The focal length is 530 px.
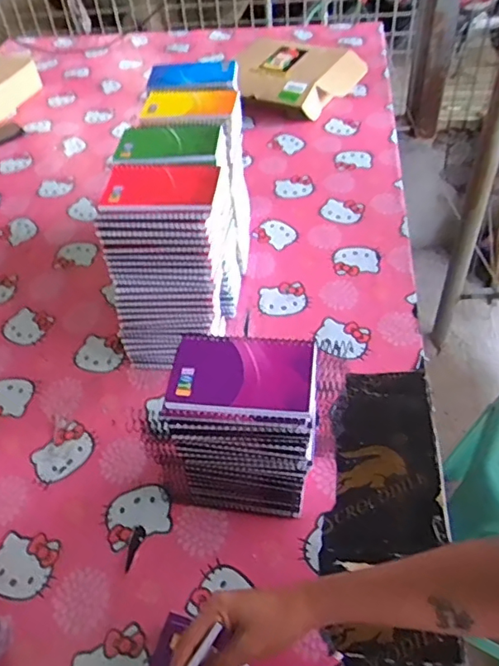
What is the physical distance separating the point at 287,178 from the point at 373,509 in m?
0.730

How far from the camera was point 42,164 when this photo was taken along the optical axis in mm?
1256

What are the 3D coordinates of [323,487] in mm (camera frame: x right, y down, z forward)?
(92, 193, 665)

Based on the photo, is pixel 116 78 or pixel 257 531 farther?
pixel 116 78

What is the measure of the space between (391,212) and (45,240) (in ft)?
2.239

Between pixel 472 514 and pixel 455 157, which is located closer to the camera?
pixel 472 514

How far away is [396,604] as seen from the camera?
1.549 ft

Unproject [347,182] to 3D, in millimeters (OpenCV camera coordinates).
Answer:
(206, -317, 1119)

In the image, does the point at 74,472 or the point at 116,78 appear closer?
the point at 74,472

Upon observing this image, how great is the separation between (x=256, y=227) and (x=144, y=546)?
0.629 m

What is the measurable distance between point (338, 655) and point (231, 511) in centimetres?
19.0

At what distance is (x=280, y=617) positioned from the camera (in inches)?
18.58

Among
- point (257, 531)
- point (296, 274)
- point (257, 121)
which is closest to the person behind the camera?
point (257, 531)

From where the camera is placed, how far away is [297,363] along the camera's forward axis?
0.495 meters

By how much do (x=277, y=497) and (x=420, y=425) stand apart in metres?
0.235

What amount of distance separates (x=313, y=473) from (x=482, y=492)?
47.0 cm

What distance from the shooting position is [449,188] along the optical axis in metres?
2.200

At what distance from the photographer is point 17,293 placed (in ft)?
3.120

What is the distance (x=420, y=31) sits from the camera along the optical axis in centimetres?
192.6

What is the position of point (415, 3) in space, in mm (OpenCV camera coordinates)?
(553, -1095, 1772)

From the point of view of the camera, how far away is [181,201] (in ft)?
1.976

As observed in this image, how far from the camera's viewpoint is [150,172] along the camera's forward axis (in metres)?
0.635

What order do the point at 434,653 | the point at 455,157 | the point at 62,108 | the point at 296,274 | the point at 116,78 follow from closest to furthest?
the point at 434,653 < the point at 296,274 < the point at 62,108 < the point at 116,78 < the point at 455,157
